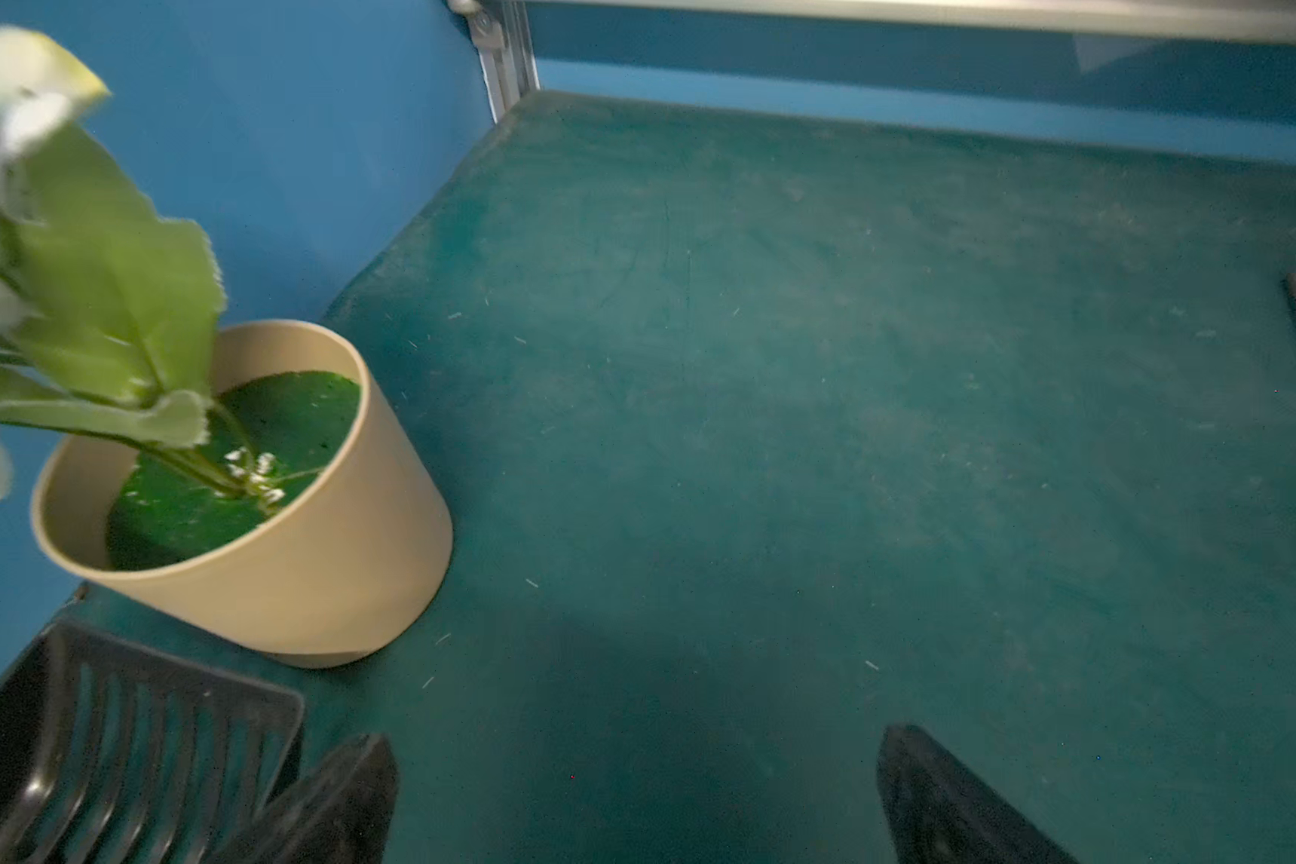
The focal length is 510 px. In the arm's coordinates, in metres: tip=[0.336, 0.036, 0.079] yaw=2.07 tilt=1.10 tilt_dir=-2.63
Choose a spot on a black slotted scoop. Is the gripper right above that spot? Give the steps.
Black slotted scoop: at (102, 749)
Where the gripper would land: (646, 774)
Gap right in the image ~ -0.163 m
Gap up in the image ~ 0.006 m
Image right, in the arm's axes = (cos(yaw), sin(yaw)) = (cos(2.07), sin(2.07)) = (-0.479, 0.878)
Image up, in the arm's axes = (-sin(yaw), cos(yaw)) = (-0.878, -0.479)
Move = gap right * image right + gap up * image up = -0.163 * (-0.479, 0.878) + 0.006 * (-0.878, -0.479) = (0.073, -0.146) m
Target = tip + move = (0.336, 0.036) + (0.073, -0.146) = (0.409, -0.110) m
Length of the move = sqrt(0.073**2 + (-0.146)**2) = 0.163 m
Lined up (within 0.02 m)? 0.163 >= 0.02, so no
